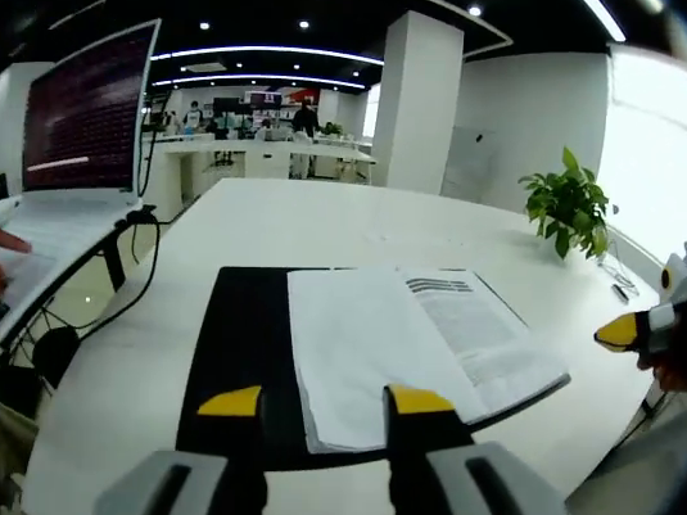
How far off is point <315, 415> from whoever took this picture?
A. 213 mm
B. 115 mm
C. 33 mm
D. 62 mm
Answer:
A
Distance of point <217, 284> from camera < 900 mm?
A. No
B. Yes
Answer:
B
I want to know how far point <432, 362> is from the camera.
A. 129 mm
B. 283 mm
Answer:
B
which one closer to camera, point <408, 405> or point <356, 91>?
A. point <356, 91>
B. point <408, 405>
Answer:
B
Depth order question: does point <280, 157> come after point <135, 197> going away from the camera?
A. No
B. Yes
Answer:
B
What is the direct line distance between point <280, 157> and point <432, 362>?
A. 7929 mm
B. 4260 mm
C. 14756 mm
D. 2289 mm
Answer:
D
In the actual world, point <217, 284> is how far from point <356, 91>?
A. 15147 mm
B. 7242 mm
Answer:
B
